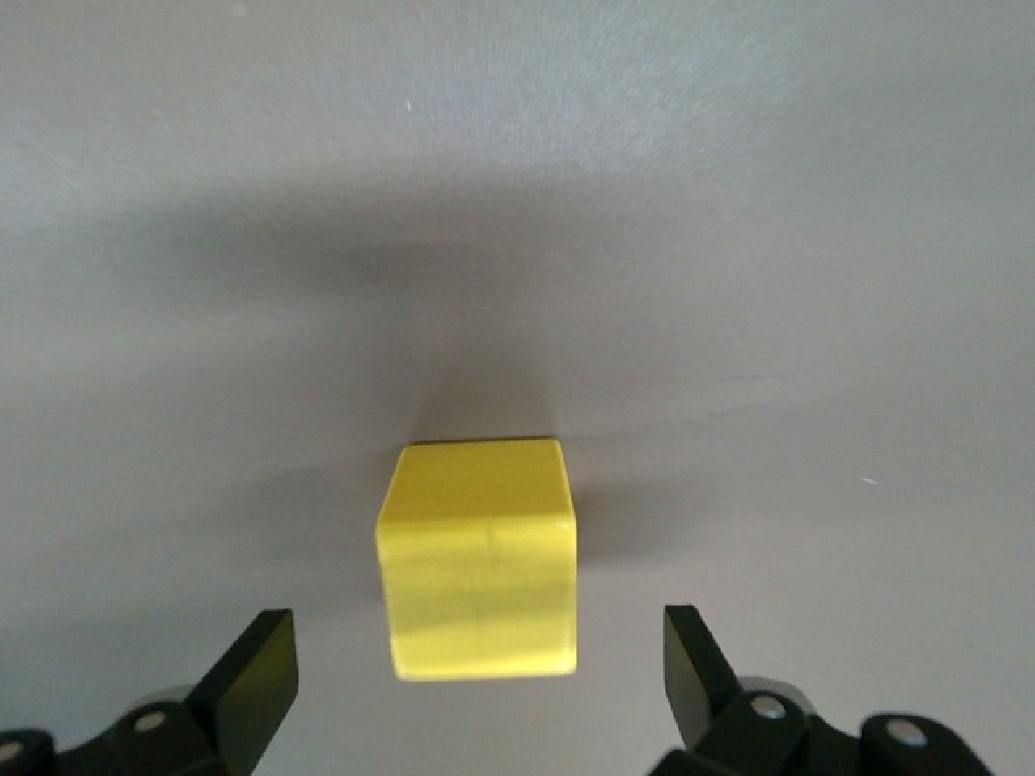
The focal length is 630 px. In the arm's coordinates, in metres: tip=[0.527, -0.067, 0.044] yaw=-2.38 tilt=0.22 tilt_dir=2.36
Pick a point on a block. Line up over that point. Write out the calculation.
Block: pixel (481, 558)
Spot straight below the gripper: (480, 618)
Offset right in the picture ≈ 0.001 m
Offset up in the picture ≈ 0.018 m
Picture right, in the arm's axes = (cos(yaw), sin(yaw)) = (cos(-2.38), sin(-2.38)) = (-0.724, -0.690)
Picture up, in the arm's axes = (-sin(yaw), cos(yaw)) = (0.690, -0.724)
Move = offset right × picture right + offset up × picture up = 0.001 × (-0.724, -0.690) + 0.018 × (0.690, -0.724) = (0.012, -0.014) m
Target = tip + move = (0.527, -0.067) + (0.012, -0.014) = (0.539, -0.081) m
Distance to move = √(0.012² + (-0.014)²) = 0.018 m
Lined up before moving (within 0.02 m)? 0.018 < 0.02, so yes
